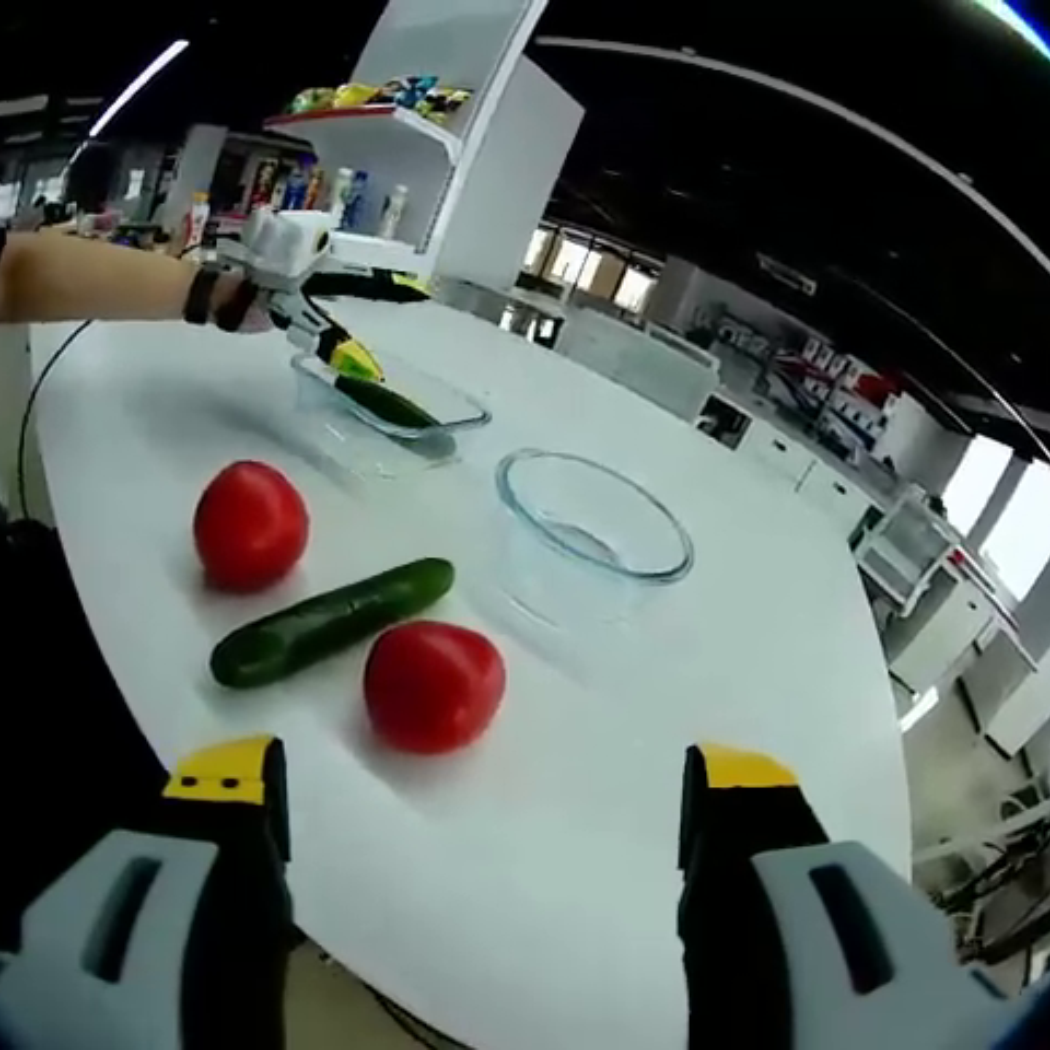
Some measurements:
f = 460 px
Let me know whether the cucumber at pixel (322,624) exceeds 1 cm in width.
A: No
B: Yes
B
